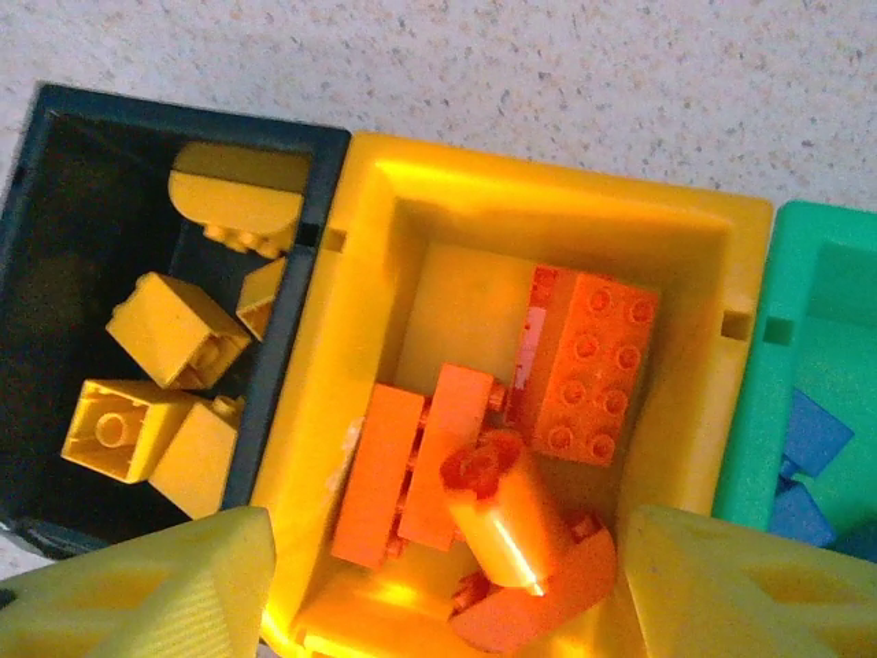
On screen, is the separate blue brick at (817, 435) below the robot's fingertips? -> No.
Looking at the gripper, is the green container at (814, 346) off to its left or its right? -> right
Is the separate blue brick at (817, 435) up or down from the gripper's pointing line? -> down
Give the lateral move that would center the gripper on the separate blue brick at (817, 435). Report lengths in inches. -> right: 4.6
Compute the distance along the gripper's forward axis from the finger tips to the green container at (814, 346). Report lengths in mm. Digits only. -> 109
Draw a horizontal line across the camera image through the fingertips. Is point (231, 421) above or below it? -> Above.
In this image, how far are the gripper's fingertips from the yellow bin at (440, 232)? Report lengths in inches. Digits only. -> 5.5
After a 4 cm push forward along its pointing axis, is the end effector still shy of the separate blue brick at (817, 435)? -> Yes.
